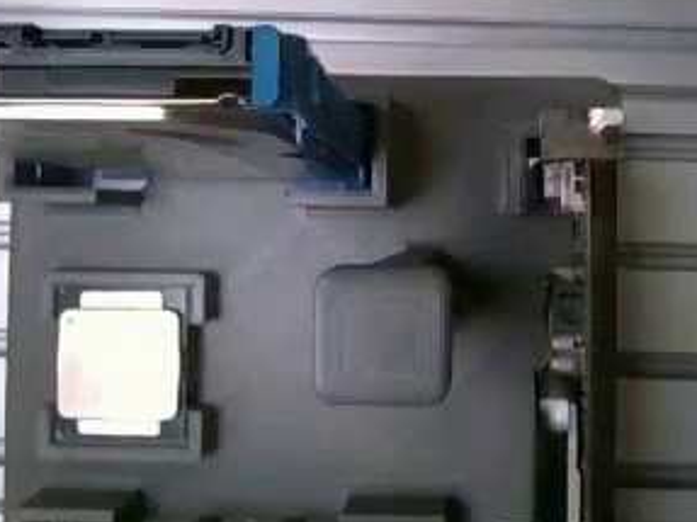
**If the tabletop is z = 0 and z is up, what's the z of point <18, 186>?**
around 4.6 cm

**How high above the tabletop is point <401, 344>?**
around 14.7 cm

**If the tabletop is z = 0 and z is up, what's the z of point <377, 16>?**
around 0.0 cm

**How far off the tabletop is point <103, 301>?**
around 2.1 cm

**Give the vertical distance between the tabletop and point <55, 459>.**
around 2.0 cm

